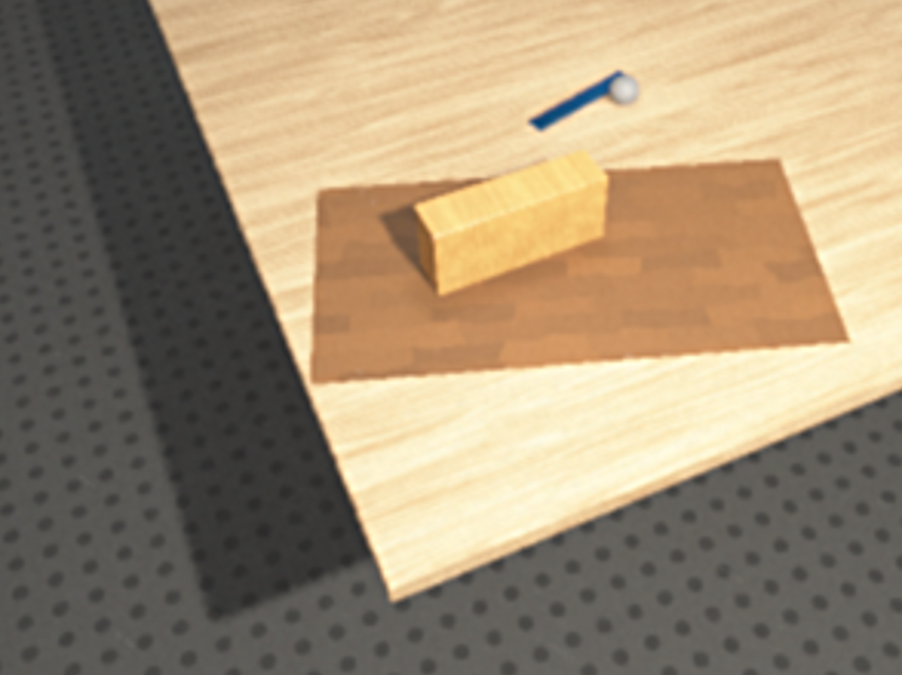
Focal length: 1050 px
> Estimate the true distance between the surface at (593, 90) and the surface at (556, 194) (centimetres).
31 centimetres
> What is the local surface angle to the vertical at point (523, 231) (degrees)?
0°
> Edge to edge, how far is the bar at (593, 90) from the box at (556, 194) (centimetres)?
15 centimetres
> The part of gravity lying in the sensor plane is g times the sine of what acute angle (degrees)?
39°
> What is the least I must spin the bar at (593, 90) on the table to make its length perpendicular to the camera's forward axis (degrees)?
38°
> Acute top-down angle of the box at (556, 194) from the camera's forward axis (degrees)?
69°
